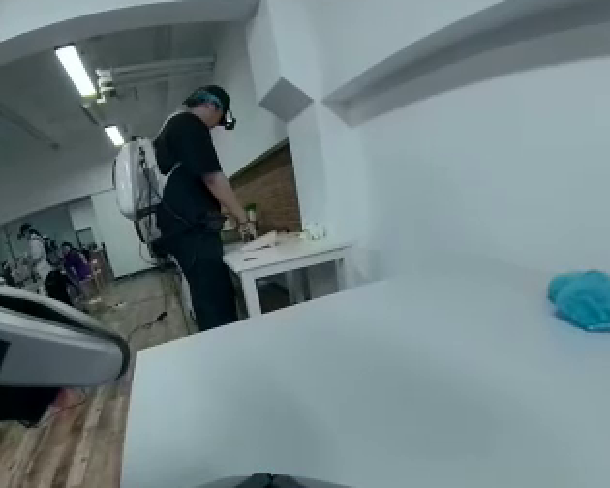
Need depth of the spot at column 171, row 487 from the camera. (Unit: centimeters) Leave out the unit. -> 19.5
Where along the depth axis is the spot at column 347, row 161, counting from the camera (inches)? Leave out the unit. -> 62.6
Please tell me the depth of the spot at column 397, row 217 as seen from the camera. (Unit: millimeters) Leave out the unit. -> 1385
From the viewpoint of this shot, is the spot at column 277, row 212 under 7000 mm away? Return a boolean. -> True
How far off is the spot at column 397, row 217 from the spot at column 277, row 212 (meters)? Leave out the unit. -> 1.568
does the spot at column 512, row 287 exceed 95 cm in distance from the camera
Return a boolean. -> False
